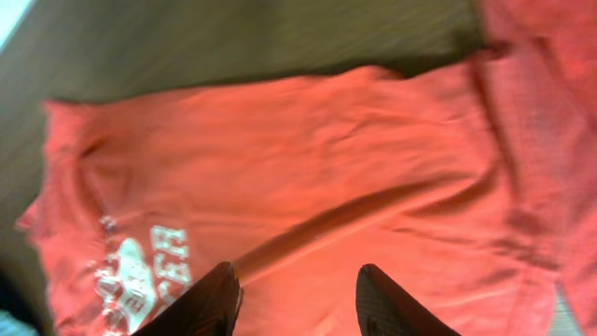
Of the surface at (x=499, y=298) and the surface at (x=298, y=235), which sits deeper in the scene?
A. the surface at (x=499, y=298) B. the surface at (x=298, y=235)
B. the surface at (x=298, y=235)
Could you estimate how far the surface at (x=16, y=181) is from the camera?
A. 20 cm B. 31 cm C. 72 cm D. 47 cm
D. 47 cm
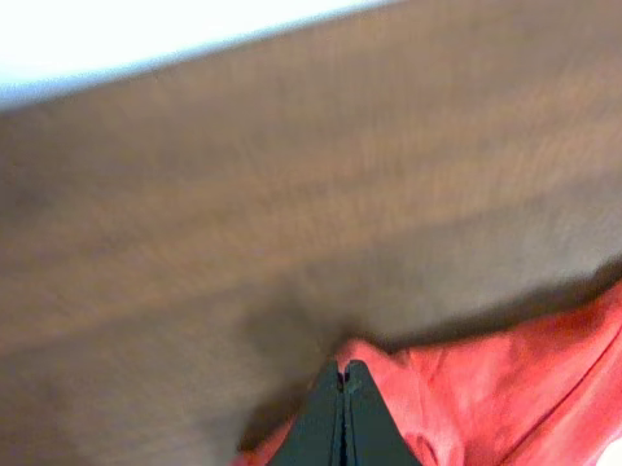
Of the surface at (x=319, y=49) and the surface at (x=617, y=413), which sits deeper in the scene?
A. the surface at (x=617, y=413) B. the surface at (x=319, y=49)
B. the surface at (x=319, y=49)
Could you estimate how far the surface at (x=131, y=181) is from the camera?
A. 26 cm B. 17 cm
A. 26 cm
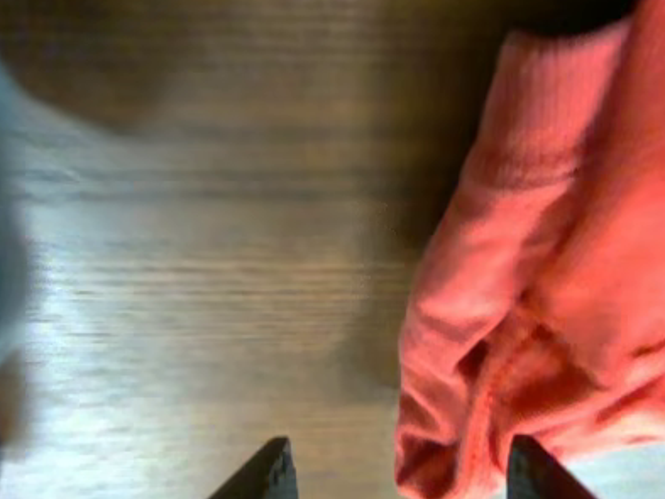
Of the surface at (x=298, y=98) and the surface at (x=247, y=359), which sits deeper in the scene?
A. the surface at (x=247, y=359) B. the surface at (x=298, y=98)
A. the surface at (x=247, y=359)
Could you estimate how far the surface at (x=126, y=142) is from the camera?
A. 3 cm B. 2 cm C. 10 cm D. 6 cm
C. 10 cm
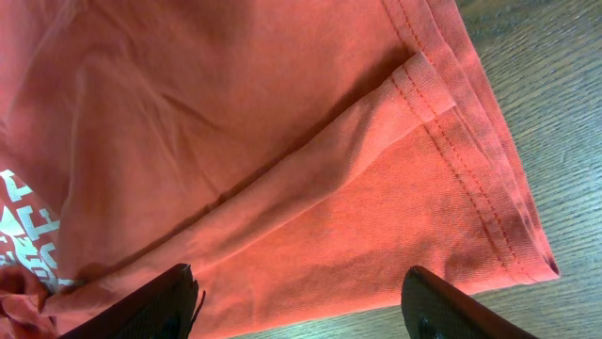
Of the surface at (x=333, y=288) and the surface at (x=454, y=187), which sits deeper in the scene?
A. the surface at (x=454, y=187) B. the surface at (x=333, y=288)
B. the surface at (x=333, y=288)
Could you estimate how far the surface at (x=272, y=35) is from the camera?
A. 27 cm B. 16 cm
B. 16 cm
